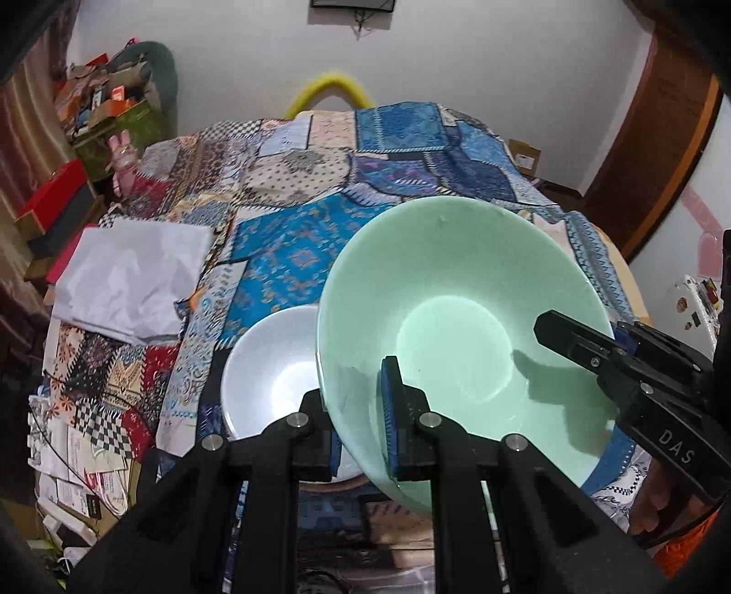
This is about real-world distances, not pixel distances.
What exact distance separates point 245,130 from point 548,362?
994 mm

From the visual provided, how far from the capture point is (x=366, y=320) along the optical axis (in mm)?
121

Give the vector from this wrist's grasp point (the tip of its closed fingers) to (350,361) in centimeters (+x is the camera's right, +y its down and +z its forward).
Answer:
(-0.6, -0.9, -2.5)

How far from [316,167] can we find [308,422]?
0.579 m

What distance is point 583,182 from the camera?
1759 mm

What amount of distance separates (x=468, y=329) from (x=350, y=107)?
1.573m

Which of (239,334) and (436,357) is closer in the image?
(436,357)

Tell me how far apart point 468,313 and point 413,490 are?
0.104 metres

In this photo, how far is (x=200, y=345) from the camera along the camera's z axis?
28.8cm

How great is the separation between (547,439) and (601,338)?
5.8cm

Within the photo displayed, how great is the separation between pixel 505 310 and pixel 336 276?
10.7cm

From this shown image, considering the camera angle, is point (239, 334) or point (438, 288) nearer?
point (438, 288)

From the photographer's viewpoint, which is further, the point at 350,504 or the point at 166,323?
the point at 166,323

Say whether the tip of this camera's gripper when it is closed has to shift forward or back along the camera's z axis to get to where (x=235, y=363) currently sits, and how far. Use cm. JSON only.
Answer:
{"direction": "forward", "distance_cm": 6.0}

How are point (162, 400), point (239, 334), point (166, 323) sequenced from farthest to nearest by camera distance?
point (166, 323), point (162, 400), point (239, 334)

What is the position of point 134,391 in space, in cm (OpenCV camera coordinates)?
(-38.1, 15.8, 32.3)

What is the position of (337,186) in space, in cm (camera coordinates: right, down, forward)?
(-5.8, -21.6, 52.7)

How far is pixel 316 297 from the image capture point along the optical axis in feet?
1.017

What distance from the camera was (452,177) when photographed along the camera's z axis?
56.8 cm

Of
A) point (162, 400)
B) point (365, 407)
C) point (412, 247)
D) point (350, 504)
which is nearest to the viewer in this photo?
point (365, 407)

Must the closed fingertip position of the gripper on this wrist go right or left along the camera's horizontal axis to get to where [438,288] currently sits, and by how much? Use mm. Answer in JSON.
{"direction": "right", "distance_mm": 40}

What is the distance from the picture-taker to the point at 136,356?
34.6 centimetres

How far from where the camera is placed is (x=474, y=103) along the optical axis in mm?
1290

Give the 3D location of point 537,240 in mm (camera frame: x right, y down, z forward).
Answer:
(95, -30, 133)

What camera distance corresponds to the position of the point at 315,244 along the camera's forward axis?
362mm

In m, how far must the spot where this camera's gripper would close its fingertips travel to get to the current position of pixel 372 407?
0.024

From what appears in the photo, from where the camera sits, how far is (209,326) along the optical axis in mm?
305
